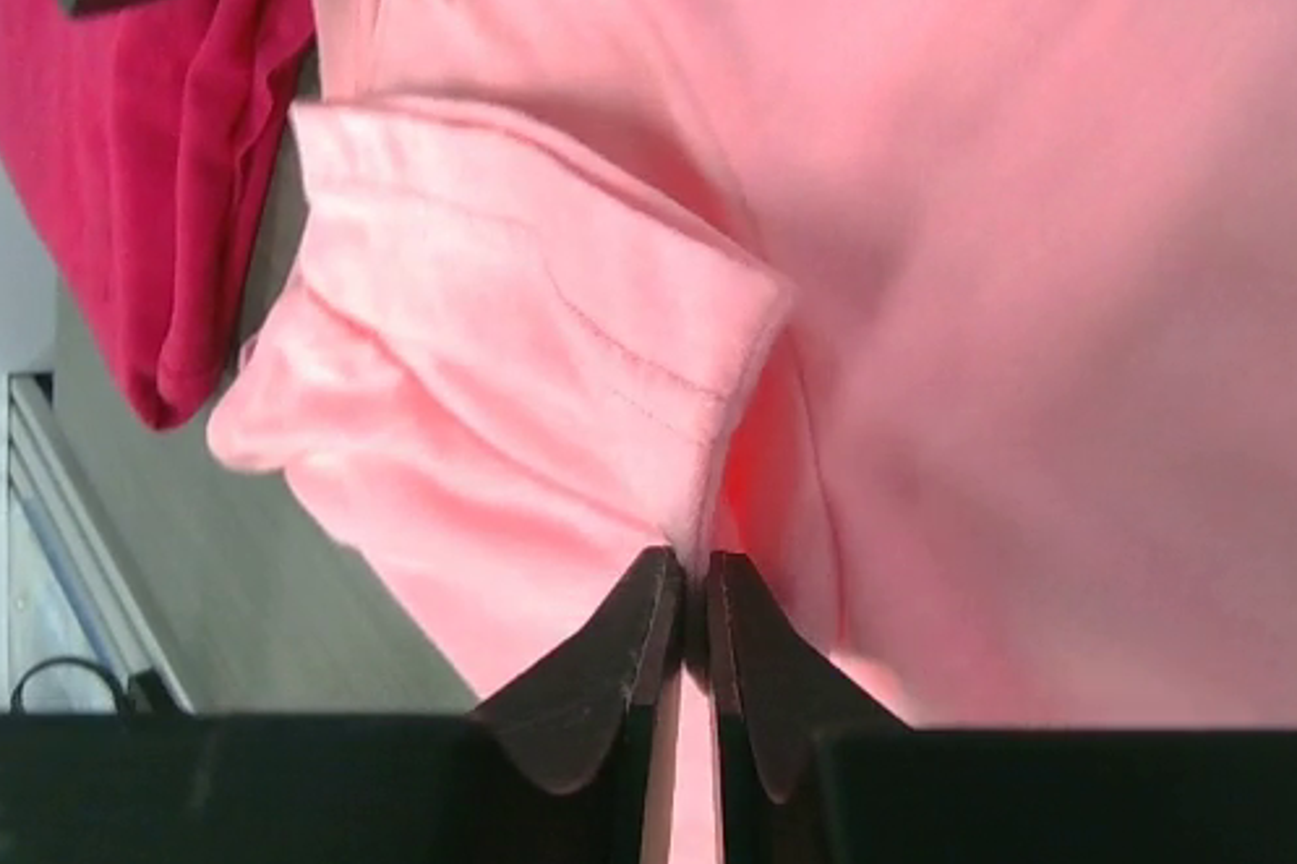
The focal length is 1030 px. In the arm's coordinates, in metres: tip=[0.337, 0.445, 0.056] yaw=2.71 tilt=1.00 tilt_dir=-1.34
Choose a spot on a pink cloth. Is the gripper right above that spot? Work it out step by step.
Pink cloth: pixel (1131, 212)
Where the gripper would land: (821, 536)
Offset right in the picture ≈ 0.049 m
Offset up in the picture ≈ 0.051 m
Picture right, in the arm's axes = (cos(yaw), sin(yaw)) = (cos(2.71), sin(2.71)) = (-0.908, 0.418)
Picture up, in the arm's axes = (-sin(yaw), cos(yaw)) = (-0.418, -0.908)
Move = offset right * picture right + offset up * picture up = 0.049 * (-0.908, 0.418) + 0.051 * (-0.418, -0.908) = (-0.066, -0.026) m
Goal = tip + move = (0.337, 0.445) + (-0.066, -0.026) = (0.271, 0.419) m
Distance to move = sqrt((-0.066)^2 + (-0.026)^2) = 0.071 m
Lined up (within 0.02 m)? 0.071 >= 0.02, so no
